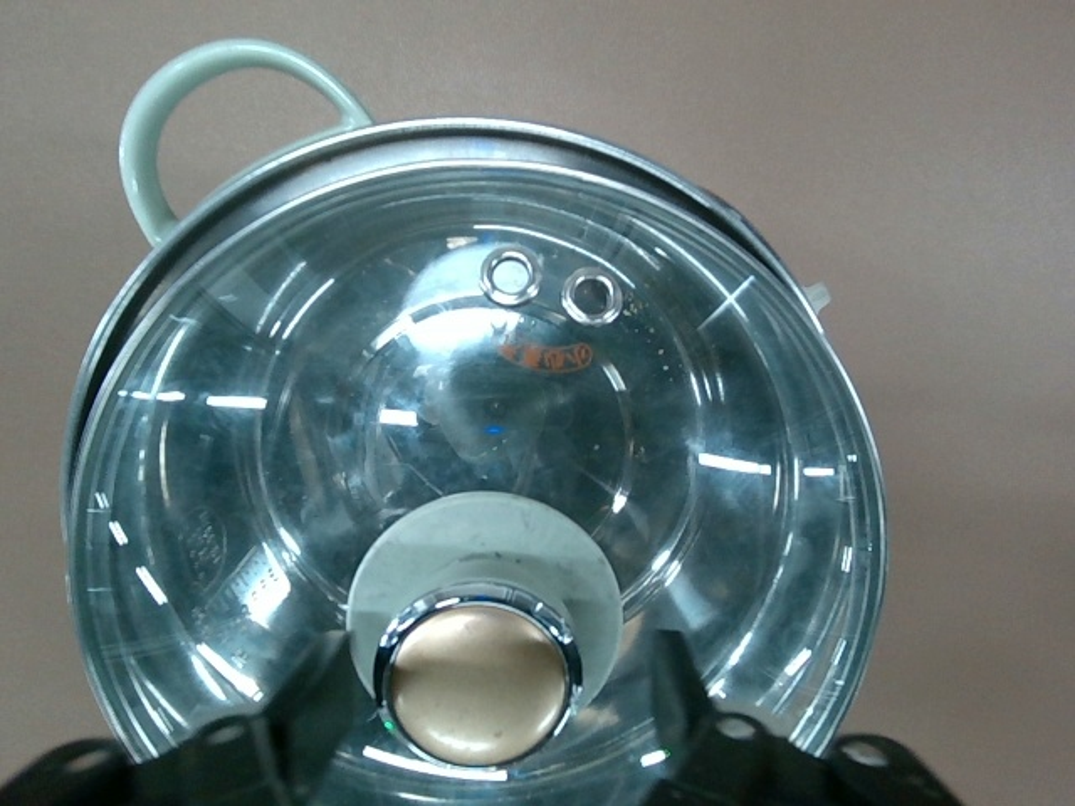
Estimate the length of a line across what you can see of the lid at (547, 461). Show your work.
Actual size ≈ 23.2 cm
Opposite edges: (69, 459), (876, 464)
Size in pixels = √((876 - 69)² + (464 - 459)²) = 807 px
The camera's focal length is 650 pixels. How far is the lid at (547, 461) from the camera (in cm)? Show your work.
Distance = focal length · actual size / size in pixels = 650 · 23.2 / 807 = 18.7 cm
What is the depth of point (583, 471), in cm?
20.8
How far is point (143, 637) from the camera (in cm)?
20.1
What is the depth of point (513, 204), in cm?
17.2
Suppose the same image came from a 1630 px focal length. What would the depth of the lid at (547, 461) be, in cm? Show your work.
Distance = focal length · actual size / size in pixels = 1630 · 23.2 / 807 = 46.9 cm
